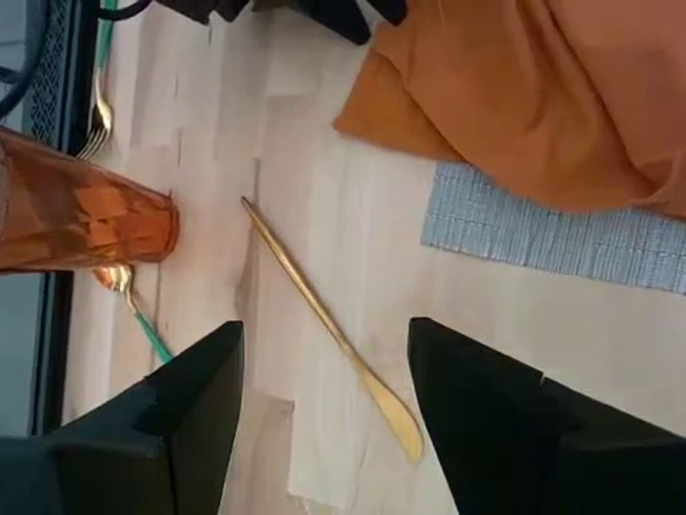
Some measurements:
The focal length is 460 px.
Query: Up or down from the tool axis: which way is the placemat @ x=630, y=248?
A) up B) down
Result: B
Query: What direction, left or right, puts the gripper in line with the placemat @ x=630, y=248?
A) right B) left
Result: A
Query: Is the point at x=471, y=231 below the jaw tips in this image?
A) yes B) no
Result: B
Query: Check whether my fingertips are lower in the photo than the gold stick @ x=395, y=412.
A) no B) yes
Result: A
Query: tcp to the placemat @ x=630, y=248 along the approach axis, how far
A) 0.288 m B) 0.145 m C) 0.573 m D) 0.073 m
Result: B
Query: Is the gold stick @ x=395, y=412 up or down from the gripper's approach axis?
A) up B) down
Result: B
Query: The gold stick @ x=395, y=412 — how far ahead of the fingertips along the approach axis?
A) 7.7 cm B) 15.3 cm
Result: B
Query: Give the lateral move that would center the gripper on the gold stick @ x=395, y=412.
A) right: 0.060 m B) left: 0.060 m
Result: A
